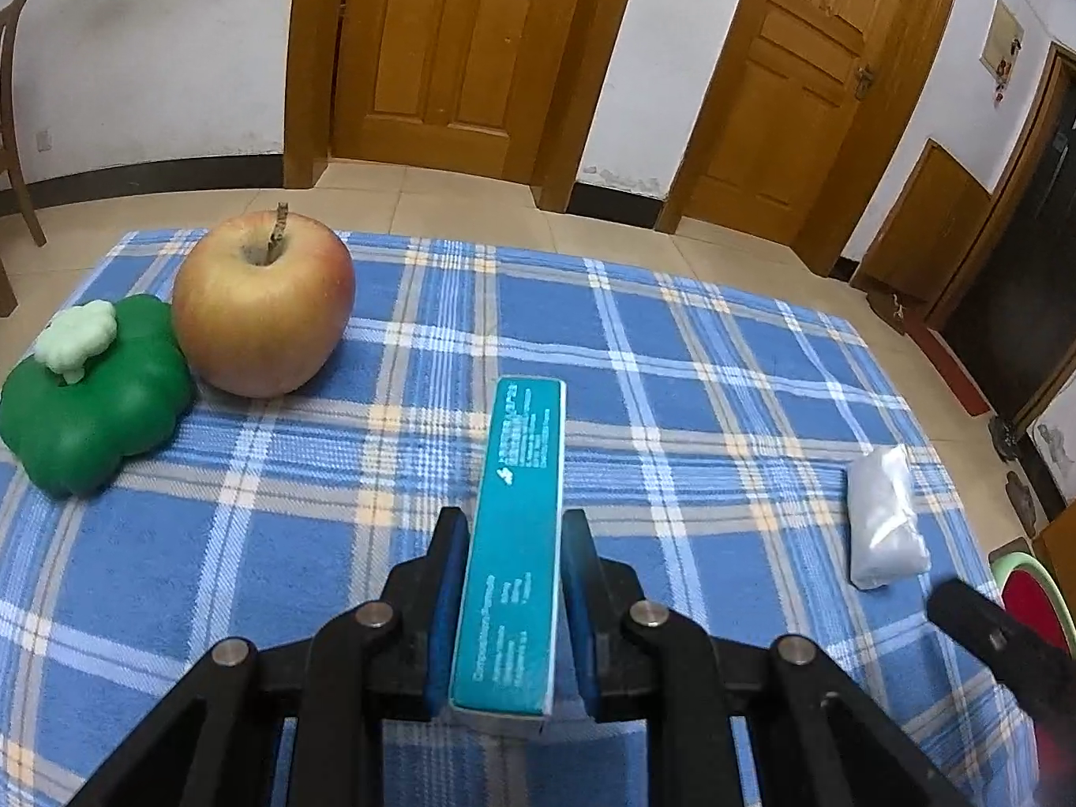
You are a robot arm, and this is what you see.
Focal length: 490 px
### To sit in the horizontal centre of the image, should the apple located at (264, 303) move right or left?
right

### From the apple located at (264, 303), is the long teal carton box located at (517, 540) down or up in the frame?
down

### Seen from the wrist camera, is moving the long teal carton box located at (517, 540) toward the apple located at (264, 303) a move to the right or to the left?
left

### Would the gripper, opening to 5 cm, be wide enough for the long teal carton box located at (517, 540)? Reply YES or NO.
YES

